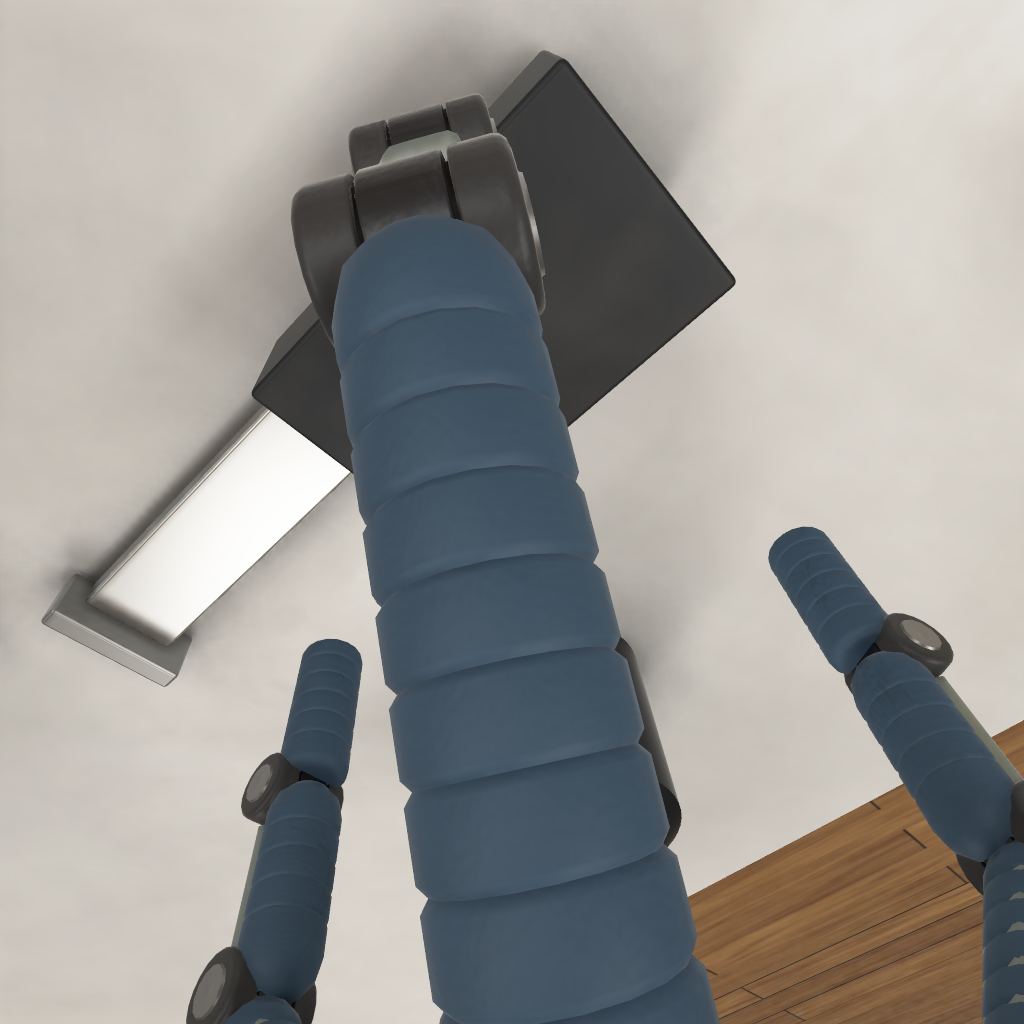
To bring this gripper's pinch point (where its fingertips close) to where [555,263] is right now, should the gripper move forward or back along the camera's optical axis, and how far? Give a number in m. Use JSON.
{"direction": "forward", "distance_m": 0.038}

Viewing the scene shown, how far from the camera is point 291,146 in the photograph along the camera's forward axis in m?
0.27

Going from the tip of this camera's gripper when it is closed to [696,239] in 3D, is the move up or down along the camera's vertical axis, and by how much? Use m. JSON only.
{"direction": "up", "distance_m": 0.073}

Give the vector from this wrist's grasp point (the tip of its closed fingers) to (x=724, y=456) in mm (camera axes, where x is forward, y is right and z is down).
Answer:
(177, 96, -21)

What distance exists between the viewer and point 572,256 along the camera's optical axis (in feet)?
0.70

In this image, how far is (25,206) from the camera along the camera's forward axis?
0.27 metres

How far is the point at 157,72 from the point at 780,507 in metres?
0.32

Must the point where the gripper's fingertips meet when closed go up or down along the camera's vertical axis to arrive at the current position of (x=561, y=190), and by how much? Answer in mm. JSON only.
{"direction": "up", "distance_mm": 83}

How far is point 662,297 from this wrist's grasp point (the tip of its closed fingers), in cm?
8.5

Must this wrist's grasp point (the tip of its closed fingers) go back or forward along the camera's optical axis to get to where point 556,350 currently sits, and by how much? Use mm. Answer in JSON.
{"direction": "forward", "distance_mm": 53}

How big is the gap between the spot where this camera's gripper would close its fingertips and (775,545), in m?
0.06

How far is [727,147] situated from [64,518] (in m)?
0.33

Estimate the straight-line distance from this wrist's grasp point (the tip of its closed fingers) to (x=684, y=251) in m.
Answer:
0.09

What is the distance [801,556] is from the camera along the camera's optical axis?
179 millimetres

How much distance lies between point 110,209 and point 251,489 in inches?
4.66

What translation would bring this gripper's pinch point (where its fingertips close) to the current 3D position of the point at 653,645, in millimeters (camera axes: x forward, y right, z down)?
(243, 75, 80)

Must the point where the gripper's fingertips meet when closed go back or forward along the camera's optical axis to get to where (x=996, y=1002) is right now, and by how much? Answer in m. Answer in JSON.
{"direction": "back", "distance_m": 0.076}

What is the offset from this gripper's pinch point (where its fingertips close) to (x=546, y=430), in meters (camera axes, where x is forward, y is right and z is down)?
(-0.126, -0.002, -0.001)

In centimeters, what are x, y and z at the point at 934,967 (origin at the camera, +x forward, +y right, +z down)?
(235.4, 133.0, 143.4)

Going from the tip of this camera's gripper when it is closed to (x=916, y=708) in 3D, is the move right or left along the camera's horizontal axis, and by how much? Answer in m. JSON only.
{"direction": "right", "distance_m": 0.072}
